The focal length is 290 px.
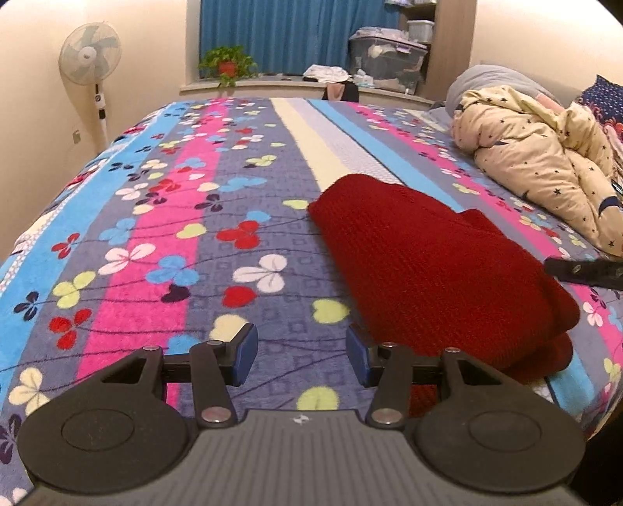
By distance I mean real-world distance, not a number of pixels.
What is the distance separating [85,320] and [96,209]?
28.5cm

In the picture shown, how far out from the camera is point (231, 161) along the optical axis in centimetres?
63.9

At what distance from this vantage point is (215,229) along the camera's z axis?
418 millimetres

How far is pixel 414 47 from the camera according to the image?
67.90 inches

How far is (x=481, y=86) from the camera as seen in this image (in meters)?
0.833

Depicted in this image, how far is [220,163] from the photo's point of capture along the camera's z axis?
0.628 metres

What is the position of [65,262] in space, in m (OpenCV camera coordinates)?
(-0.352, 0.003, 0.322)

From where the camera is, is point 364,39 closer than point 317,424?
No

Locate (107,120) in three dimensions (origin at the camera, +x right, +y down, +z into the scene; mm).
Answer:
(-1405, -1009, 1552)

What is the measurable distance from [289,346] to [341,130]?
2.978 feet

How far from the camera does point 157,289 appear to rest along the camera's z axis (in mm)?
312

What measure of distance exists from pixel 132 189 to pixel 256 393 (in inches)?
19.49

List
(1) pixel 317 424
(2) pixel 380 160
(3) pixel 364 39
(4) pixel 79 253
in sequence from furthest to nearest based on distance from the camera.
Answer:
1. (3) pixel 364 39
2. (2) pixel 380 160
3. (4) pixel 79 253
4. (1) pixel 317 424

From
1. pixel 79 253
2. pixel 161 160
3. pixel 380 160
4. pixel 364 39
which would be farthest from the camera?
pixel 364 39

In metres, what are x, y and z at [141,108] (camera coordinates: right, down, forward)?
(-1.158, -1.093, 1.627)

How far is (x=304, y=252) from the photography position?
0.387 m

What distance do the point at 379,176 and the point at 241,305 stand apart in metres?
0.479

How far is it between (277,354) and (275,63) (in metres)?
2.691

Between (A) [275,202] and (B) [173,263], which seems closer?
(B) [173,263]

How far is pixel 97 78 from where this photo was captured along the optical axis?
4.031 ft

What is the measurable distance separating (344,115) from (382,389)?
1351 mm

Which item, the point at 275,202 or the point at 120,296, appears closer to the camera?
the point at 120,296

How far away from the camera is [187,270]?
1.124 feet
